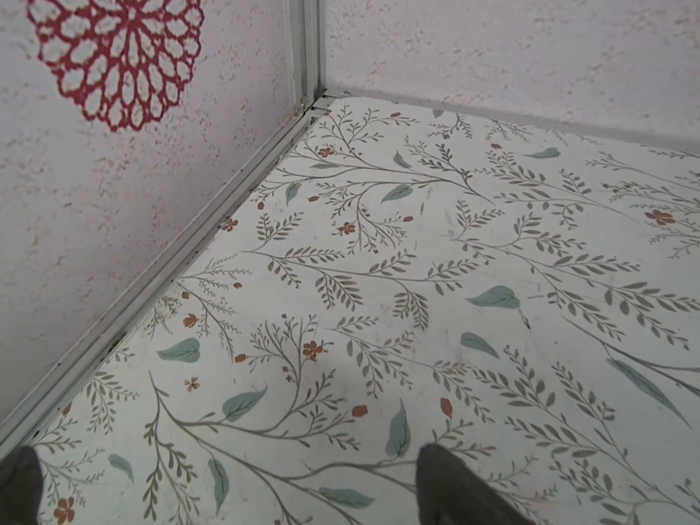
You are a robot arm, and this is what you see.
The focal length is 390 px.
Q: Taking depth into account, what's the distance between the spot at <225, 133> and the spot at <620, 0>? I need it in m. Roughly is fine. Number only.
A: 0.36
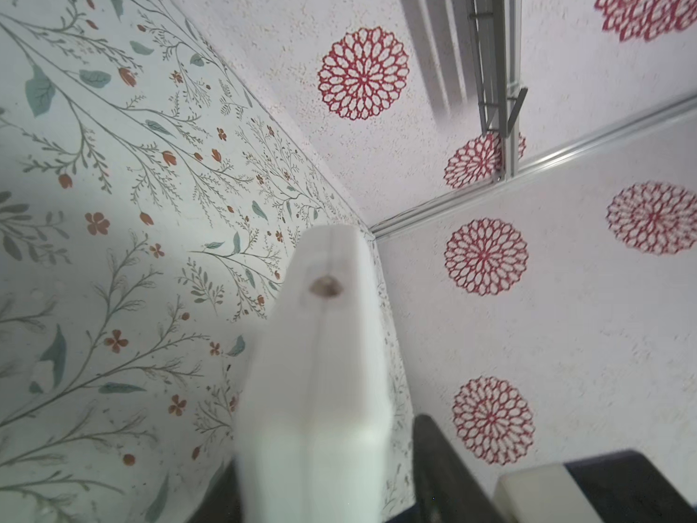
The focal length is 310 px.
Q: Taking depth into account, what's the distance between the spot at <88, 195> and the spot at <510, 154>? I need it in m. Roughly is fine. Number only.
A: 0.82
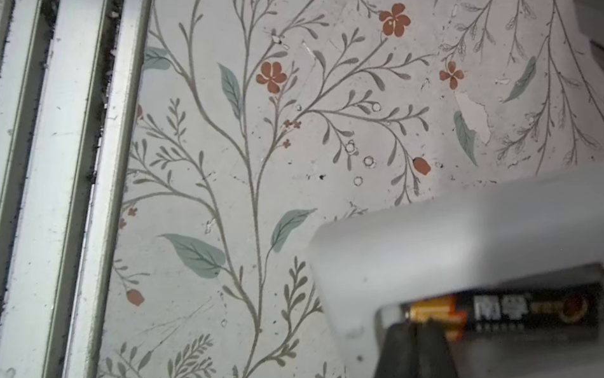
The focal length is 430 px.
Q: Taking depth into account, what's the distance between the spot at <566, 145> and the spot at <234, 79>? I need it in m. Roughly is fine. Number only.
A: 0.20
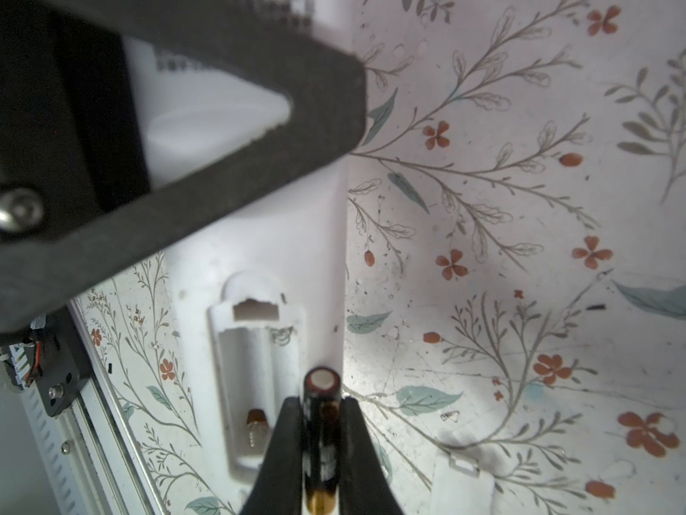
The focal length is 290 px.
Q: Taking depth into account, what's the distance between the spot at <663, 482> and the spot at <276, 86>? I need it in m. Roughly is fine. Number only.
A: 0.19
